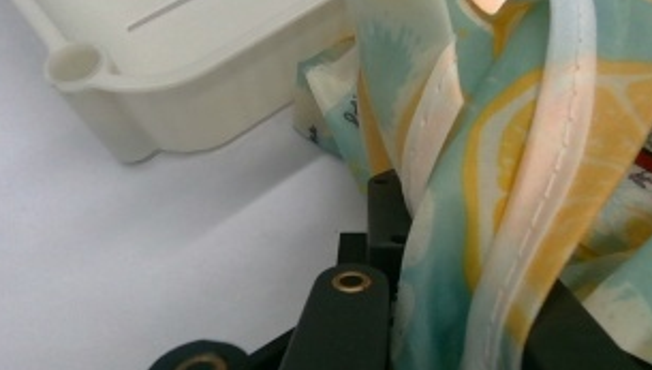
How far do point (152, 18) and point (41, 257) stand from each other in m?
0.098

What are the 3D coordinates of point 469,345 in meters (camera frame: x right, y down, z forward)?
(0.021, 0.023, 0.066)

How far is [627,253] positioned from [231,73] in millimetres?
113

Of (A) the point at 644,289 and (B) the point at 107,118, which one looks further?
(B) the point at 107,118

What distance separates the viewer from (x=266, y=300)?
130 mm

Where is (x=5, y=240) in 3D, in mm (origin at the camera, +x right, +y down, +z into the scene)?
(-94, 16, 145)

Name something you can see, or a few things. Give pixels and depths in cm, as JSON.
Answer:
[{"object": "cloth", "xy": [511, 206], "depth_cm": 6.4}]

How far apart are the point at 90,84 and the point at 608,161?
0.116 metres

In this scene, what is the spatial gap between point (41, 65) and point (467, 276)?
176 millimetres

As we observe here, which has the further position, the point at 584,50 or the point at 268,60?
the point at 268,60

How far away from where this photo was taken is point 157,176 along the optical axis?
0.152 metres

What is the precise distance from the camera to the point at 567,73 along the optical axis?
6.2 centimetres

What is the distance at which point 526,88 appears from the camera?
64mm

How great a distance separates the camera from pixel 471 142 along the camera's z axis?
0.068 m

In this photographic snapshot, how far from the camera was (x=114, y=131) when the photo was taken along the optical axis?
0.452ft

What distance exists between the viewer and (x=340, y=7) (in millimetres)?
136

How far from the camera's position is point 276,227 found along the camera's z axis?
141 millimetres

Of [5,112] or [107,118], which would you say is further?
[5,112]
